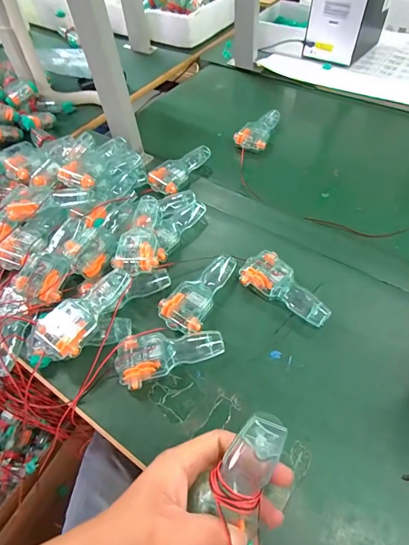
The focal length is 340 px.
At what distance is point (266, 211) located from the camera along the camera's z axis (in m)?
0.557

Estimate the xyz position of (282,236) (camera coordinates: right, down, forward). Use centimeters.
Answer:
(12.1, -5.5, 52.7)

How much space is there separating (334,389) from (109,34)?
552 mm

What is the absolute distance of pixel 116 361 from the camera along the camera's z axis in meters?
0.397

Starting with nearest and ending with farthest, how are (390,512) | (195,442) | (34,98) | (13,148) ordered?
1. (195,442)
2. (390,512)
3. (13,148)
4. (34,98)

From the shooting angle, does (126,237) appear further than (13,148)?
No

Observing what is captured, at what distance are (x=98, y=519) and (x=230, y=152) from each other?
0.588 m

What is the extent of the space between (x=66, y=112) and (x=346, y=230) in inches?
24.68

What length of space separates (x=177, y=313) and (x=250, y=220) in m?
0.211

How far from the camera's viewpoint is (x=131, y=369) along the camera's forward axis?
386 mm

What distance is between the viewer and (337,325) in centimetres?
42.5

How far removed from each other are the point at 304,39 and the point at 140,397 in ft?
2.895

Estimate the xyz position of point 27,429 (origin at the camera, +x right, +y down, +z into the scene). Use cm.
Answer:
(-44.2, 39.2, 85.4)

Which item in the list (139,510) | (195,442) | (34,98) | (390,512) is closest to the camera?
(139,510)

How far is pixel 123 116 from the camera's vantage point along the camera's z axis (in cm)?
57.6

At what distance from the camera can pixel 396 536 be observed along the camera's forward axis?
0.994 feet

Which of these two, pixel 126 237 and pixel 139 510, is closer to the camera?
pixel 139 510

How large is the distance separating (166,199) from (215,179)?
0.108m

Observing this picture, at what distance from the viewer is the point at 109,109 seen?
0.562m

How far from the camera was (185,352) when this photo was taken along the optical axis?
1.305ft

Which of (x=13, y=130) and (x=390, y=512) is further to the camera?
(x=13, y=130)

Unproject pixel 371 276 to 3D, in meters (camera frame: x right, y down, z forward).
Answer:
(0.231, 0.005, 0.472)

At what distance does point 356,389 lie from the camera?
369 mm
